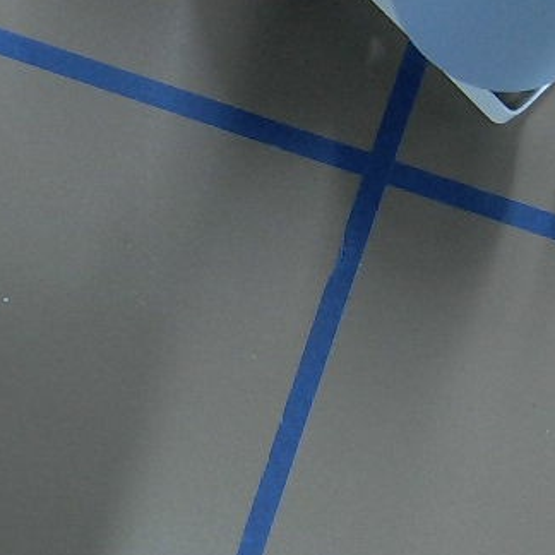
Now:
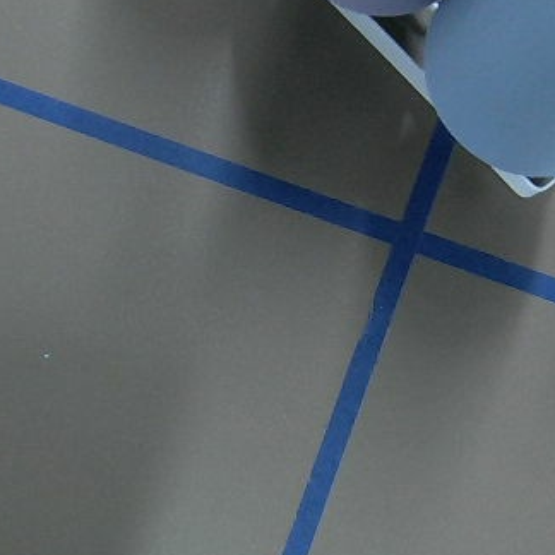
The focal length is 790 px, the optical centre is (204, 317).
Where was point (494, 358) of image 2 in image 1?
[469, 292]
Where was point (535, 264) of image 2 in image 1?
[511, 193]
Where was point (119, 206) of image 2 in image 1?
[76, 142]
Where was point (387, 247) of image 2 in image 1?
[358, 179]
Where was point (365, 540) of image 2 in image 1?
[340, 482]
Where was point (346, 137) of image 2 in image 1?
[313, 65]
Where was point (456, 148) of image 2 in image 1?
[428, 70]
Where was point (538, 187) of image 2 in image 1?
[512, 110]
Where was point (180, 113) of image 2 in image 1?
[138, 43]
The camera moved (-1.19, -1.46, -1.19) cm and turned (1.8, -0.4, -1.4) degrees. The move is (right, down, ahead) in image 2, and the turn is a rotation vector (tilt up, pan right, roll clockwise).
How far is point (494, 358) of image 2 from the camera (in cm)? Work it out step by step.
In image 1: (469, 292)
Lens distortion: small
Without the rotation = (469, 292) rotated by (-1.8, 0.4, 1.4) degrees = (475, 323)
Shift in y = 323 - 358 = -35 px
Pixels from centre = 323 - 317 = 6 px
Depth = (focal length · move down - pixels from centre · move ahead) / shift = (790 · (-1.46) - 6 · (-1.19)) / (-35) = (-1153.4 - (-7.14)) / (-35) = -1146.26 / (-35) = 32.8 cm
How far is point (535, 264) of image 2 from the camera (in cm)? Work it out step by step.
In image 1: (511, 193)
Lens distortion: small
Without the rotation = (511, 193) rotated by (-1.8, 0.4, 1.4) degrees = (519, 226)
Shift in y = 226 - 264 = -38 px
Pixels from centre = 226 - 317 = -91 px
Depth = (focal length · move down - pixels from centre · move ahead) / shift = (790 · (-1.46) - (-91) · (-1.19)) / (-38) = (-1153.4 - 108.29) / (-38) = -1261.69 / (-38) = 33.2 cm
